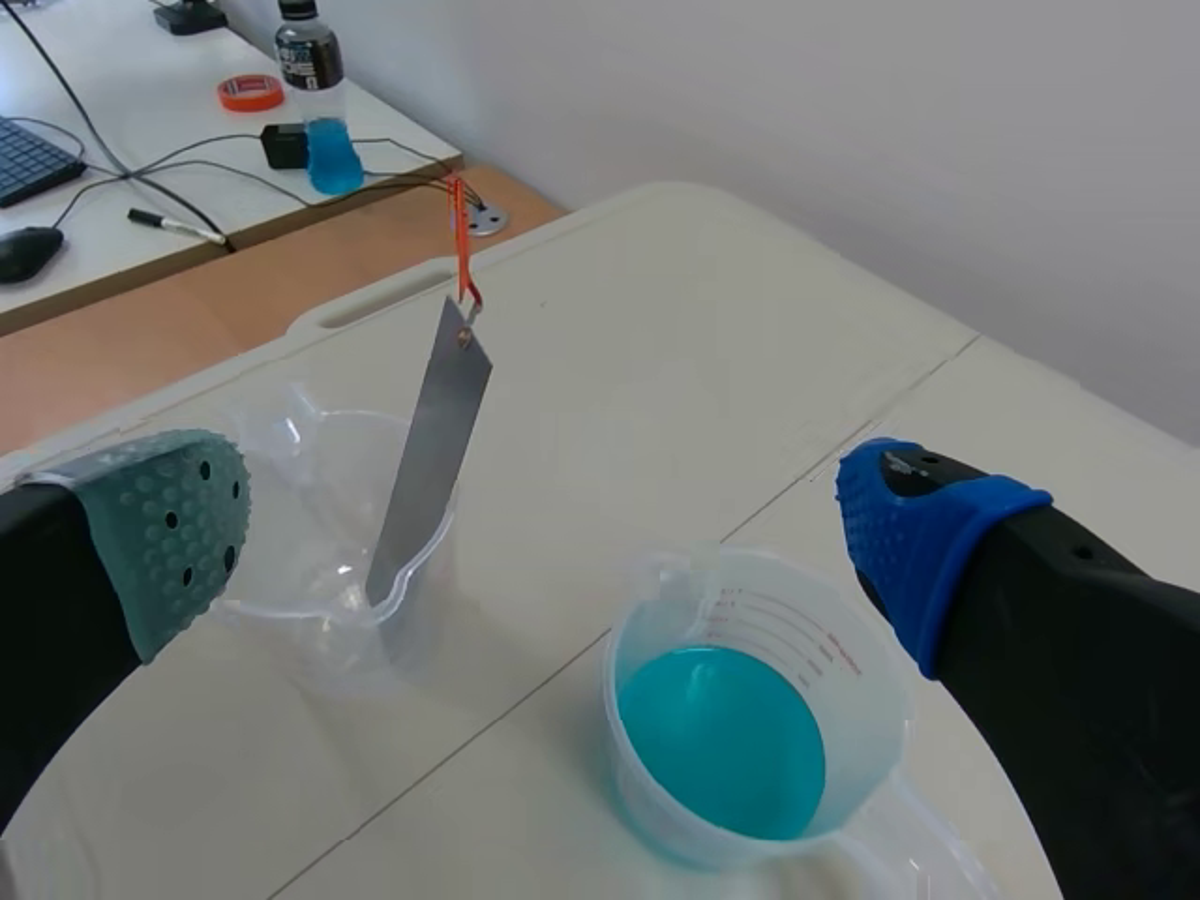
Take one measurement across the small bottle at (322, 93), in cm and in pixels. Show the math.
True size: about 5.7 cm
Opposite edges: (297, 100), (344, 88)
Size in the image = sqrt((344 - 297)^2 + (100 - 88)^2) = 49 px
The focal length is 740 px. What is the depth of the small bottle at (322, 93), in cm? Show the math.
Distance = focal length * true size / size in the image = 740 * 5.7 / 49 = 86.1 cm
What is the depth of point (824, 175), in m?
0.649
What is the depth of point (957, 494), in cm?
8.9
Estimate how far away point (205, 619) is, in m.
0.309
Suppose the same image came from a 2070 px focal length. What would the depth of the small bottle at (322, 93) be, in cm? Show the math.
Distance = focal length * true size / size in the image = 2070 * 5.7 / 49 = 240.8 cm
